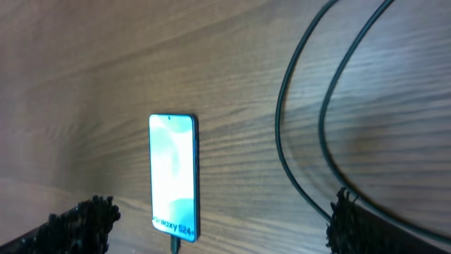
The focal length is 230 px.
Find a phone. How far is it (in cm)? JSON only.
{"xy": [173, 128], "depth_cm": 28.1}
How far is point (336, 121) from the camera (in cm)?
20.1
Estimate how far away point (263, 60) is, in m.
0.228
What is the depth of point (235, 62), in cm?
24.3
